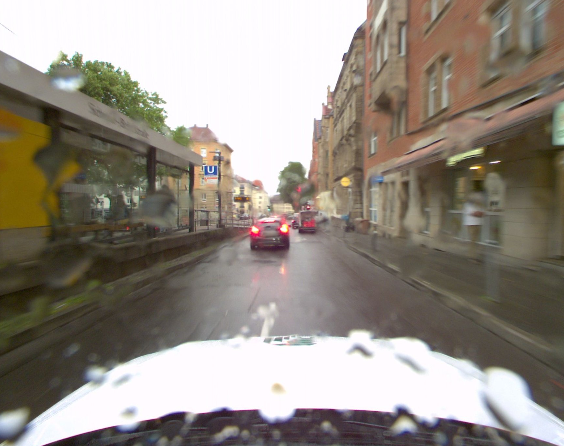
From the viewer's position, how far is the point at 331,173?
43.6 m

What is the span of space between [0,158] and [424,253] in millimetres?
10541

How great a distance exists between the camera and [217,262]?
1101 centimetres

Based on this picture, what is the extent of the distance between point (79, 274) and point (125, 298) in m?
0.96

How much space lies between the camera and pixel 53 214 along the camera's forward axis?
5.15 metres

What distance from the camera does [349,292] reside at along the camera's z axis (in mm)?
6510

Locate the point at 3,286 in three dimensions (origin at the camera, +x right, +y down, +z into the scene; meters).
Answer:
(-3.60, 0.80, 4.17)

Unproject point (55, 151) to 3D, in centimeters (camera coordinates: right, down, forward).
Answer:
(-361, -114, 509)

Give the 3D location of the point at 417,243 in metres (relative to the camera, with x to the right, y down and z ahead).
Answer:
(5.51, 0.80, 12.80)

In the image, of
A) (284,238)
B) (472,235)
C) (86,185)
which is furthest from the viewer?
(284,238)

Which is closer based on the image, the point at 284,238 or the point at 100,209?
the point at 100,209

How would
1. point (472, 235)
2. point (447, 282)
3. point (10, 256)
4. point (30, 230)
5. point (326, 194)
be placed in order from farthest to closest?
point (326, 194), point (472, 235), point (447, 282), point (30, 230), point (10, 256)

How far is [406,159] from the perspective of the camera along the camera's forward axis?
1223 centimetres

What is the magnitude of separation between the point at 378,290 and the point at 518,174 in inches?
162

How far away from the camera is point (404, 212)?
14970mm

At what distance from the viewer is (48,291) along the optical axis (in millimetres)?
4997

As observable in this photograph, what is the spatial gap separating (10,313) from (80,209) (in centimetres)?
276

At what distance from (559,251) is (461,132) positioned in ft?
13.0

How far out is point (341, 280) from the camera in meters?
7.62

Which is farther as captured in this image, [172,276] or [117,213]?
[172,276]

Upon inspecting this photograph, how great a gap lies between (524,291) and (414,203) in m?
9.65

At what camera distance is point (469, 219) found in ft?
27.2

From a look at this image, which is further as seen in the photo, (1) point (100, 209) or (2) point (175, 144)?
(2) point (175, 144)
